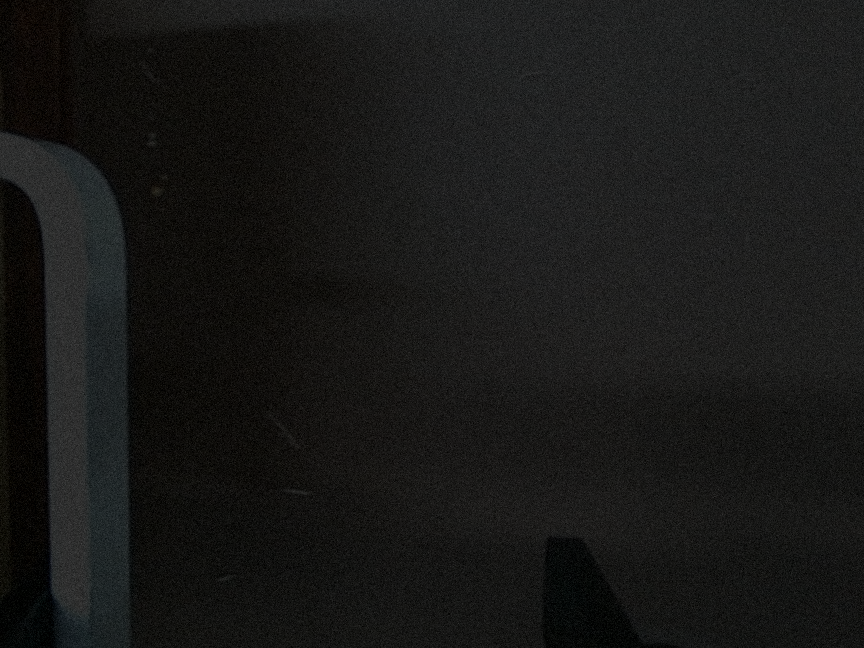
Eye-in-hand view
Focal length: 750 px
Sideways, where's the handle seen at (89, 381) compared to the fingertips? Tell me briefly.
About 3.6 cm left, I think.
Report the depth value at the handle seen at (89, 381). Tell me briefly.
Maybe 12.1 cm.
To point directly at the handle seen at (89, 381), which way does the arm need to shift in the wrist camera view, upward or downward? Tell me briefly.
Up in the wrist-cam view.
